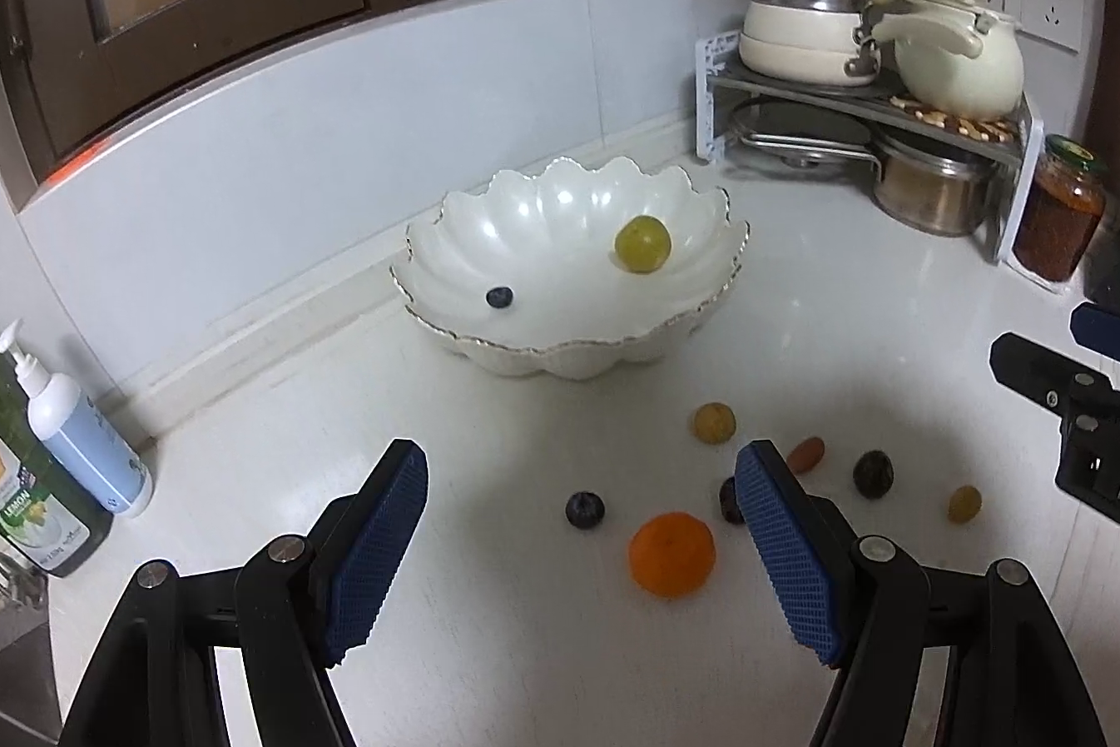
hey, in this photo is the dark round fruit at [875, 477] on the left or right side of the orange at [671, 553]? Right
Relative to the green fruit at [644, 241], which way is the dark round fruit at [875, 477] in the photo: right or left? Right
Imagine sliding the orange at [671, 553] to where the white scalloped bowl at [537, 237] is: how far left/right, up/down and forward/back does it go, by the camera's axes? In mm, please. 87 millimeters to the left, 190 millimeters up, 276 millimeters forward
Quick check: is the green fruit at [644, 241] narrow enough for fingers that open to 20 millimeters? No
